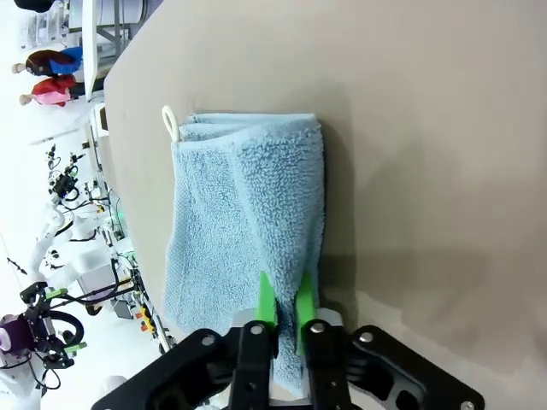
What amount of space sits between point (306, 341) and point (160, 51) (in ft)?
0.994

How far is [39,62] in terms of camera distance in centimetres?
284.4

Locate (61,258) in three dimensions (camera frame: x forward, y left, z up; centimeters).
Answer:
(344.9, 287.0, -65.4)

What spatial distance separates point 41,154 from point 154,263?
15.721 ft

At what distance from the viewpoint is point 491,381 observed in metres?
0.094

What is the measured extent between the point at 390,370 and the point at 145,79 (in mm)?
379

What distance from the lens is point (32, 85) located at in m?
3.401

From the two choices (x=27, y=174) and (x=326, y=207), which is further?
(x=27, y=174)

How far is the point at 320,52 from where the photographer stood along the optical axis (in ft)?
0.412

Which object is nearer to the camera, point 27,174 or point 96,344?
point 96,344

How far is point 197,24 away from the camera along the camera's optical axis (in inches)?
8.09

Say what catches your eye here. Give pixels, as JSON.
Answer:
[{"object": "towel", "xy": [240, 214]}]

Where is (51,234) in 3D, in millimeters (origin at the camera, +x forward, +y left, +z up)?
(1511, 1335, -147)

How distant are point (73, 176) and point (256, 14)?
1.982 m

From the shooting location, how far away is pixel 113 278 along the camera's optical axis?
2083 mm

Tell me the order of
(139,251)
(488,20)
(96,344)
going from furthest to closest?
(96,344) → (139,251) → (488,20)

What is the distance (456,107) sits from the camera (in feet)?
0.286

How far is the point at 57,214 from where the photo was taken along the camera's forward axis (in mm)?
1477
